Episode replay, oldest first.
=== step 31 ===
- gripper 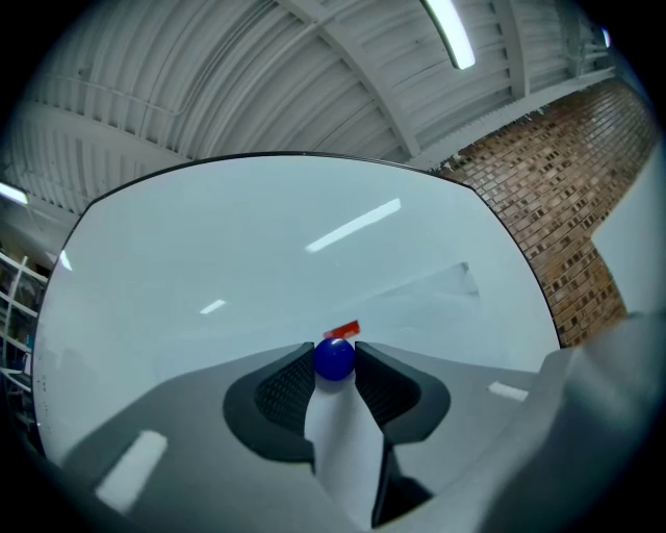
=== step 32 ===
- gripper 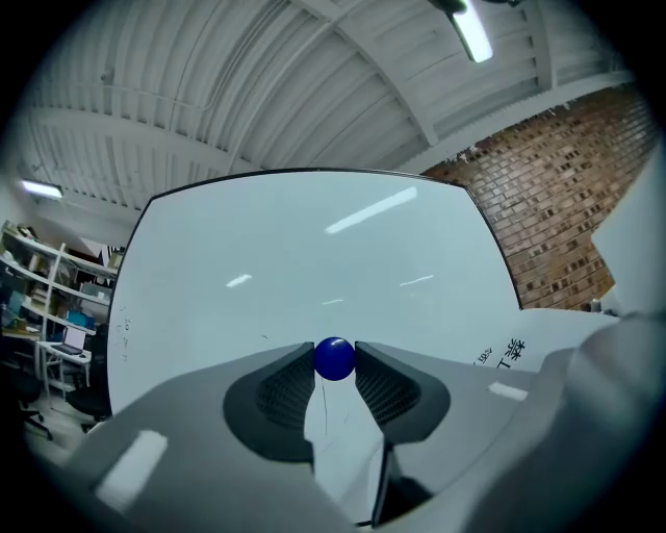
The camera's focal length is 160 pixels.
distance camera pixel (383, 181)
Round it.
approx. 40 cm
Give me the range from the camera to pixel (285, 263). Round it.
approx. 28 cm
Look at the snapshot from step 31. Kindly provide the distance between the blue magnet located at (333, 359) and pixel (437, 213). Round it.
approx. 27 cm
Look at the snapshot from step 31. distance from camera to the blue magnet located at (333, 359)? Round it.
approx. 10 cm
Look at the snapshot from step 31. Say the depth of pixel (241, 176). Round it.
approx. 20 cm
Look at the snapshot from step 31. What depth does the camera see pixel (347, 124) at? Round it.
approx. 108 cm
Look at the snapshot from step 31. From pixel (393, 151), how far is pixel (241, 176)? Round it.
approx. 172 cm
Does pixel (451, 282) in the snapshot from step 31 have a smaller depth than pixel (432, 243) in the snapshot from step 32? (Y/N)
Y
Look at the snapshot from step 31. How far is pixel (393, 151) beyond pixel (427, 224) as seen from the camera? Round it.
approx. 113 cm
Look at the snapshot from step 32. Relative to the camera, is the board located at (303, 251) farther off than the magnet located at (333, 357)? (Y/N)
Y
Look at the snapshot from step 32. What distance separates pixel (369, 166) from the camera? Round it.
approx. 158 cm
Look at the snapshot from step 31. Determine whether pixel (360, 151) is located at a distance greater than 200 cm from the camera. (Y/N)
N
